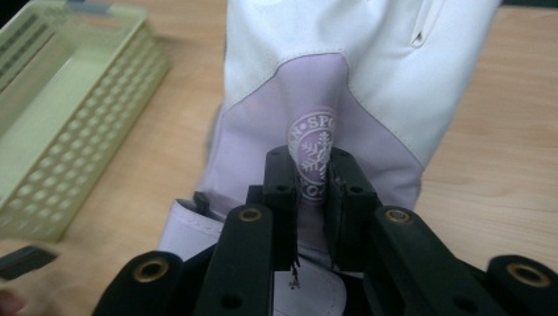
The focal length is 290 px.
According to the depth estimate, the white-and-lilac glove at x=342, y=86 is 9 cm from the camera.
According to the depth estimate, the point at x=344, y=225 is 7 cm from the camera.
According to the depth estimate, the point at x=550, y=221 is 24 cm from the camera.
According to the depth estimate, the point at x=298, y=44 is 8 cm from the camera.
